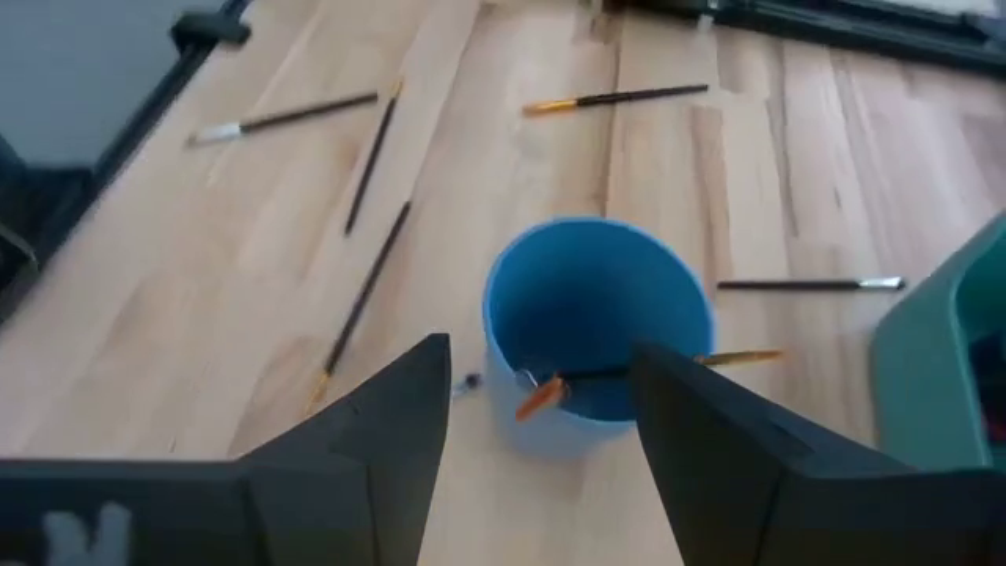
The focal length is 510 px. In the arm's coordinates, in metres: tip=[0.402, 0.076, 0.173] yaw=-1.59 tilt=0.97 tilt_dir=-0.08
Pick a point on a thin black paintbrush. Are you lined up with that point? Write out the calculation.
Thin black paintbrush: at (393, 102)
Where the gripper would land if lowered vertically: (484, 524)
Error right in the image ≈ -0.081 m
Error up in the image ≈ 0.303 m
Image right, in the arm's axes = (cos(yaw), sin(yaw)) = (cos(-1.59), sin(-1.59)) = (-0.019, -1.000)
Image up, in the arm's axes = (-sin(yaw), cos(yaw)) = (1.000, -0.019)
Move = error right × image right + error up × image up = -0.081 × (-0.019, -1.000) + 0.303 × (1.000, -0.019) = (0.305, 0.075) m
New position = tip + move = (0.402, 0.076) + (0.305, 0.075) = (0.707, 0.151) m
Length of the move = √(0.305² + 0.075²) = 0.314 m
Lined up (within 0.02 m)? 0.314 ≥ 0.02, so no
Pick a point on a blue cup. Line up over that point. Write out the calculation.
Blue cup: at (591, 290)
Where the gripper would land if lowered vertically: (484, 524)
Error right in the image ≈ 0.039 m
Error up in the image ≈ 0.083 m
Image right, in the arm's axes = (cos(yaw), sin(yaw)) = (cos(-1.59), sin(-1.59)) = (-0.019, -1.000)
Image up, in the arm's axes = (-sin(yaw), cos(yaw)) = (1.000, -0.019)
Move = error right × image right + error up × image up = 0.039 × (-0.019, -1.000) + 0.083 × (1.000, -0.019) = (0.082, -0.041) m
New position = tip + move = (0.402, 0.076) + (0.082, -0.041) = (0.484, 0.035) m
Length of the move = √(0.082² + (-0.041)²) = 0.092 m
Lined up already (within 0.02 m)? 0.092 ≥ 0.02, so no
